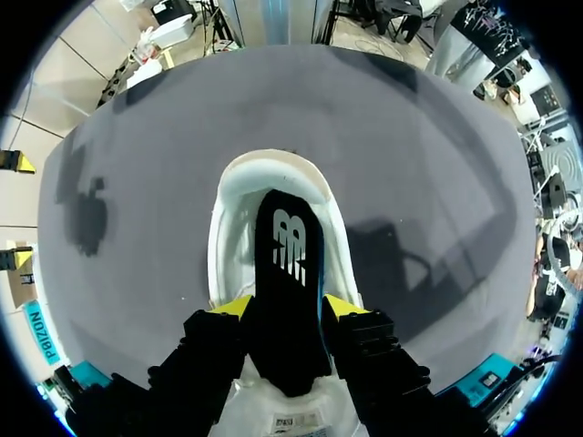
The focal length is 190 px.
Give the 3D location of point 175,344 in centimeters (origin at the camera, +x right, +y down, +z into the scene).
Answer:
(-15.5, 16.4, 18.7)

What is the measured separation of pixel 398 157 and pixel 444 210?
98mm

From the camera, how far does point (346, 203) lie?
0.195 meters

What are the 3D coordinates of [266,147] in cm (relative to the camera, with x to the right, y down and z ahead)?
(-2.6, -8.3, 19.7)

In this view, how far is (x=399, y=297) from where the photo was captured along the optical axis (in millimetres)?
191

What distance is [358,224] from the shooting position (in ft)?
0.637

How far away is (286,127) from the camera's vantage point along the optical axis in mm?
198

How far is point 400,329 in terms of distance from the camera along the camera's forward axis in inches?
7.45

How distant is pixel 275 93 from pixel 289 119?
0.152ft

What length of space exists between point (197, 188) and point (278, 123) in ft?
0.386

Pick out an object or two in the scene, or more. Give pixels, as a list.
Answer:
- black insole [290, 273]
- shoe [227, 238]

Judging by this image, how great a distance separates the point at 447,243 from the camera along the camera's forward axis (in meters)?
0.194

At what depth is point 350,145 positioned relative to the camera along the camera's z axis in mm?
198

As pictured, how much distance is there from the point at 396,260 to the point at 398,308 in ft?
0.200

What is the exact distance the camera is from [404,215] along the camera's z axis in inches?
7.67
